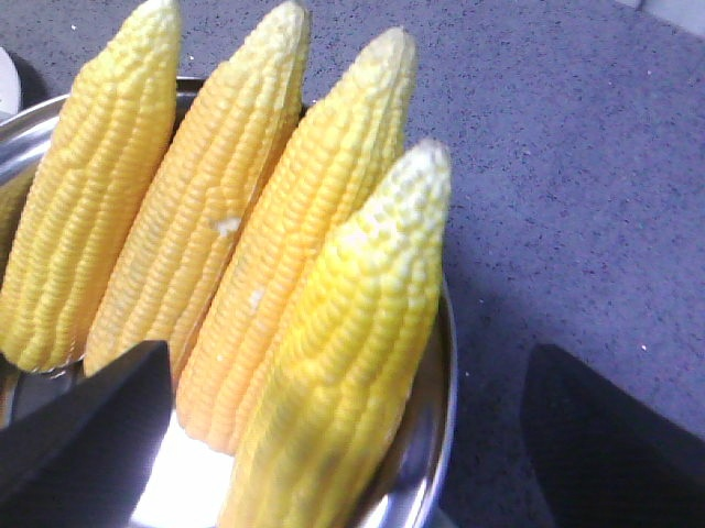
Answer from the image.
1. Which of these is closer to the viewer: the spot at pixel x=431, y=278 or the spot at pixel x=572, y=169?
The spot at pixel x=431, y=278.
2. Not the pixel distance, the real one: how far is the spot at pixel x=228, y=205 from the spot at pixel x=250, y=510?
0.109 meters.
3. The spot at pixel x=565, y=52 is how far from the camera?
0.416 meters.
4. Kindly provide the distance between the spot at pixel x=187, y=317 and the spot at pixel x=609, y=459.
0.179 meters.
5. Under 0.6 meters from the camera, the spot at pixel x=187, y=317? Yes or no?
Yes.
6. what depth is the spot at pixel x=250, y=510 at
0.178 meters.
